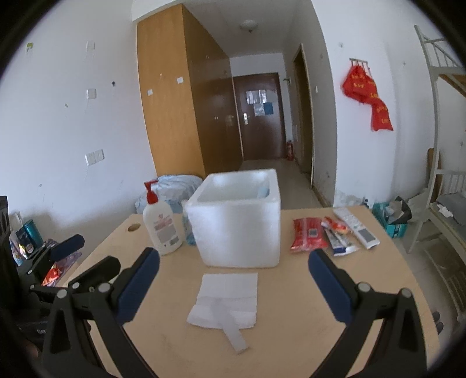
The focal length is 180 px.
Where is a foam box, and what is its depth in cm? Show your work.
Position in the image: (235, 225)
Endpoints: (190, 222), (280, 217)
Size in pixels = sqrt((280 - 190)^2 + (222 - 217)^2) = 90 px
Real size: about 16.5 cm
Depth = focal length * real size / size in pixels = 180 * 16.5 / 90 = 33.0 cm
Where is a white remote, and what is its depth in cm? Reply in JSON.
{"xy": [363, 234], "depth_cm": 35.8}
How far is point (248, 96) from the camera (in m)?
3.501
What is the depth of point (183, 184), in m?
1.630
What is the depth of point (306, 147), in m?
2.662
